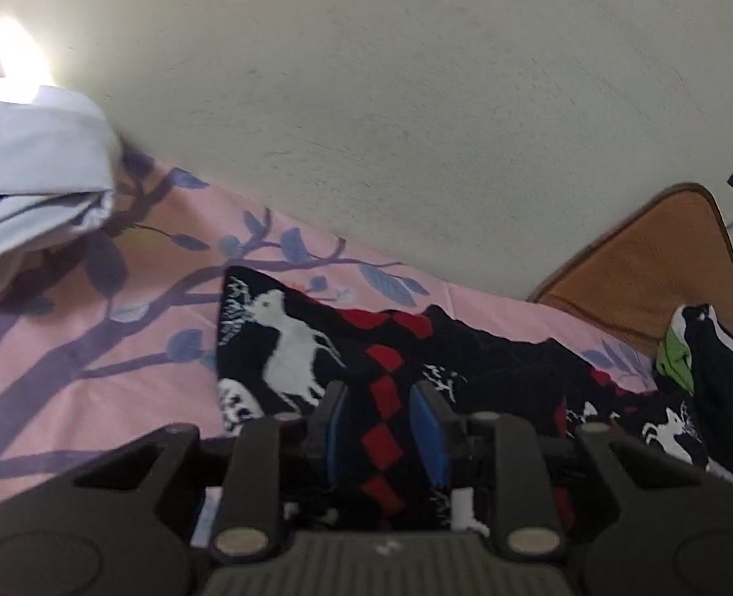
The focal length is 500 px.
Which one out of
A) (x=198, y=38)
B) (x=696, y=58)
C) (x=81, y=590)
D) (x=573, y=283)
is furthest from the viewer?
(x=573, y=283)

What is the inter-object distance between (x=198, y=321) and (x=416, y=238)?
22.4 centimetres

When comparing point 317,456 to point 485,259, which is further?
point 485,259

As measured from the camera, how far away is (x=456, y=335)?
1.089ft

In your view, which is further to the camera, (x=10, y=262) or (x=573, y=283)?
(x=573, y=283)

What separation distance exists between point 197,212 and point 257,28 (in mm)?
137

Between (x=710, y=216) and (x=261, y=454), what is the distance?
0.540 metres

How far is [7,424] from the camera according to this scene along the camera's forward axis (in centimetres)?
15.2

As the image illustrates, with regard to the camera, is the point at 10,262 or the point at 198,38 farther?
the point at 198,38

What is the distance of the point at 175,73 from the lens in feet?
1.027

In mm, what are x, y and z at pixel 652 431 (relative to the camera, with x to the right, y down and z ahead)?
(215, 103, 321)

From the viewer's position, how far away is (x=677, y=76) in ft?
1.154

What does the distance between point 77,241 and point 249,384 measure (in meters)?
0.141

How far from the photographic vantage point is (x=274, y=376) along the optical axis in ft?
0.742

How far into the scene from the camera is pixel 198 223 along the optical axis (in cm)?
32.8

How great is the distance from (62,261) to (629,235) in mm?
478

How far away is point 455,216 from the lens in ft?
1.365

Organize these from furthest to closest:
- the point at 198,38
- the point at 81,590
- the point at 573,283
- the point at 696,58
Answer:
the point at 573,283 → the point at 696,58 → the point at 198,38 → the point at 81,590

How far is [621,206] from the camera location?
0.430 metres

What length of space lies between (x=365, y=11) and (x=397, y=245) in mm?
198

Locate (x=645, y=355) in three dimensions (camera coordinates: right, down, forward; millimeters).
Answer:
(339, 73, 534)

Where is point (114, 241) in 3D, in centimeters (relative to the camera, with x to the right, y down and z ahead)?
(-15.2, -3.3, 27.0)

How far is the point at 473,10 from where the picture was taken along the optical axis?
12.23 inches
